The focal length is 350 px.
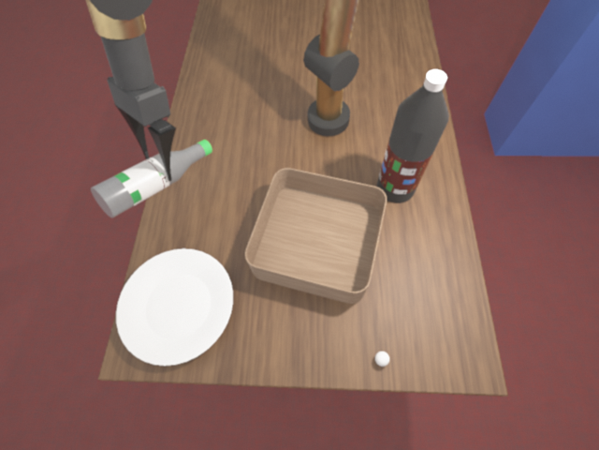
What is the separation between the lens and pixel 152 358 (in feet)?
2.141

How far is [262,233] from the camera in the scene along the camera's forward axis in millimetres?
768

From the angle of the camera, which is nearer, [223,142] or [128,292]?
[128,292]

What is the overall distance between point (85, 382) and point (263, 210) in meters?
1.099

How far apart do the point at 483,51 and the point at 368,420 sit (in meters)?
2.000

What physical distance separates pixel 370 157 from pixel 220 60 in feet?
1.793

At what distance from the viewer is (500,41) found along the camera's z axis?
2032 millimetres

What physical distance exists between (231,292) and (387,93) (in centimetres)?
66.3

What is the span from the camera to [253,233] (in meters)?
0.698

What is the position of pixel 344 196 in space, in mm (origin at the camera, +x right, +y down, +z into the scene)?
(102, -64, 797)

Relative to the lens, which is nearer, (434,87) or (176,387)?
(434,87)

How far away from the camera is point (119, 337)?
693 mm

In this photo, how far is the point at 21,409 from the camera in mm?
1272

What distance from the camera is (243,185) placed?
0.841m

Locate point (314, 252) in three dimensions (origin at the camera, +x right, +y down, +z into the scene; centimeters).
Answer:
(3.3, 5.9, 75.3)

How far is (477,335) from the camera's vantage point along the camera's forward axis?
0.667 meters

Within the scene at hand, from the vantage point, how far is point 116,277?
148.4cm

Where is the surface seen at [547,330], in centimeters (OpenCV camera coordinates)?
(92.6, 39.2, 131.8)

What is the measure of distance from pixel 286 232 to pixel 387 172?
0.249 m

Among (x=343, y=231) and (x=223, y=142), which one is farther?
(x=223, y=142)

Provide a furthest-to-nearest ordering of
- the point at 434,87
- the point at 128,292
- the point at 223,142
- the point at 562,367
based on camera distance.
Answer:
1. the point at 562,367
2. the point at 223,142
3. the point at 128,292
4. the point at 434,87

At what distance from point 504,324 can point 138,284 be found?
4.221 feet

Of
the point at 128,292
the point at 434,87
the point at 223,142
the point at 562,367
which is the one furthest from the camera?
the point at 562,367
